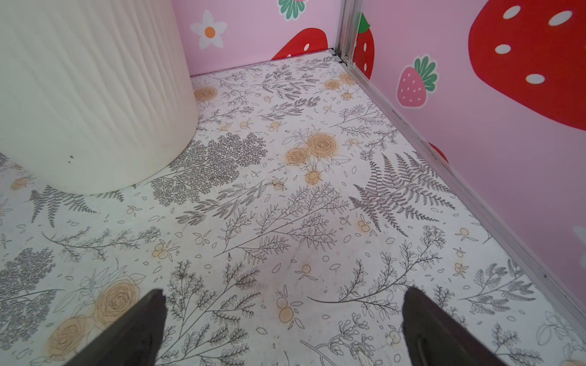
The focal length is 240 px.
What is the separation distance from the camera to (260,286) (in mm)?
239

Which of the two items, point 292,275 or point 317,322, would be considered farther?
point 292,275

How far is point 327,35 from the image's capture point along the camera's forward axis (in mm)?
509

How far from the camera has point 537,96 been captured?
0.814 feet

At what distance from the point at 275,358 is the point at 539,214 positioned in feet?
1.013

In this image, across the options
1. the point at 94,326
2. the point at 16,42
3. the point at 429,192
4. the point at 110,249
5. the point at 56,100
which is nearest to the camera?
the point at 16,42

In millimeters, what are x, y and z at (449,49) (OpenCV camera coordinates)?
(206, -166, 318)

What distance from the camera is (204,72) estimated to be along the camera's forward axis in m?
0.467

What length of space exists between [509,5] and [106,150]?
43.3 centimetres

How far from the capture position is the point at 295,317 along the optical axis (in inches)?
8.87

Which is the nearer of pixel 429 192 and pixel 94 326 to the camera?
pixel 94 326

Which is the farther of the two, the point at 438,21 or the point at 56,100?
the point at 438,21

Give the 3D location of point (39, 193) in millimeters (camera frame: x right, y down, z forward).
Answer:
(-312, 12, 289)

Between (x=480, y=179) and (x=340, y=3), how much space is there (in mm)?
390

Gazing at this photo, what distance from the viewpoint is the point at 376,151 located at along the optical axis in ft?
1.107

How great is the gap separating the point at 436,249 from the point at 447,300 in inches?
1.79

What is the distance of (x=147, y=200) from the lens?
0.939ft

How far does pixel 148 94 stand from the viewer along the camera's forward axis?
0.241 m

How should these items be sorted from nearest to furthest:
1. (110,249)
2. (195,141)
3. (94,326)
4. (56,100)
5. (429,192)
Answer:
1. (56,100)
2. (94,326)
3. (110,249)
4. (429,192)
5. (195,141)

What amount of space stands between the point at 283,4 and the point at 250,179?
0.334m

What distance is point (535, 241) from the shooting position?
0.925 ft

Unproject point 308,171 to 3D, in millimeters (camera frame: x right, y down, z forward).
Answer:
(19, -15, 316)

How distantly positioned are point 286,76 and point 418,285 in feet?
1.180
